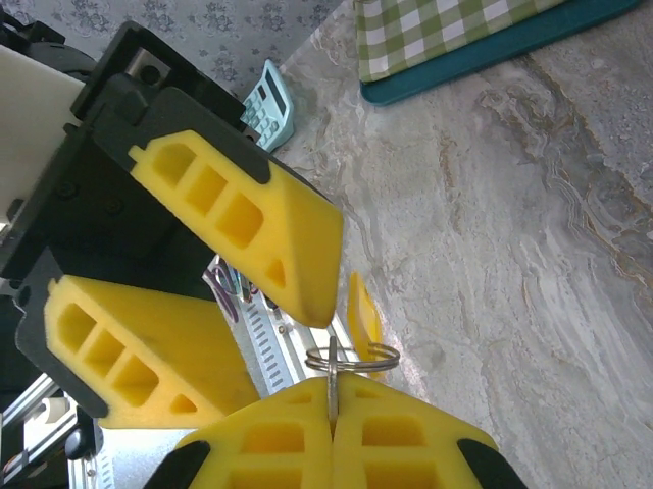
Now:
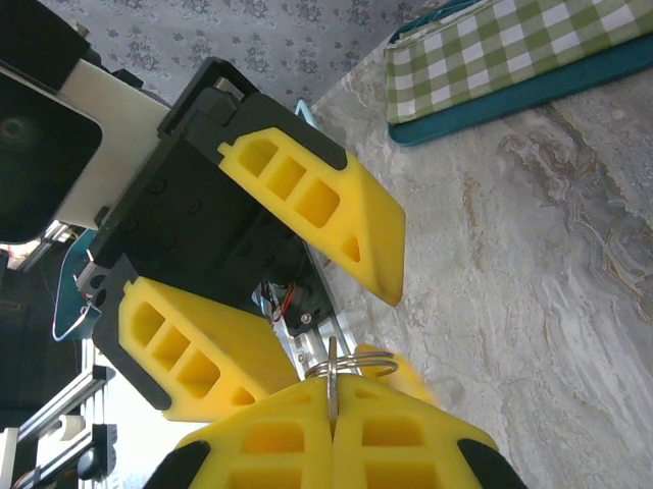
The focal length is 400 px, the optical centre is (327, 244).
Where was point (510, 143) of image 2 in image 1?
[487, 98]
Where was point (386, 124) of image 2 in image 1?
[358, 83]
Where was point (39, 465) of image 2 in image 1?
[26, 447]
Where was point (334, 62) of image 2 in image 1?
[302, 17]
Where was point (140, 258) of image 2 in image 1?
[67, 246]
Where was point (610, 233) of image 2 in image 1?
[588, 189]
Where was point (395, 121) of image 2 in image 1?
[367, 80]
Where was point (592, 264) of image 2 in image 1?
[570, 221]
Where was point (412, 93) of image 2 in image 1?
[384, 48]
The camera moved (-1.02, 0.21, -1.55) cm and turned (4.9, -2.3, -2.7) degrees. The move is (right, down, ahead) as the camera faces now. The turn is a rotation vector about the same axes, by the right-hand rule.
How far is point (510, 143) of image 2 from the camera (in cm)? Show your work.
Match in image 1: (487, 98)
Lens distortion: small
Without the rotation = (487, 98) rotated by (-4.9, 2.3, 2.7) degrees = (507, 141)
Parallax in x = 507 - 510 = -3 px, too small to triangulate
Depth: about 45.0 cm
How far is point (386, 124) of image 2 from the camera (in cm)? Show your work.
Match in image 1: (358, 83)
Lens distortion: small
Without the rotation = (358, 83) rotated by (-4.9, 2.3, 2.7) degrees = (380, 123)
Parallax in x = 380 - 386 = -6 px, too small to triangulate
Depth: about 56.9 cm
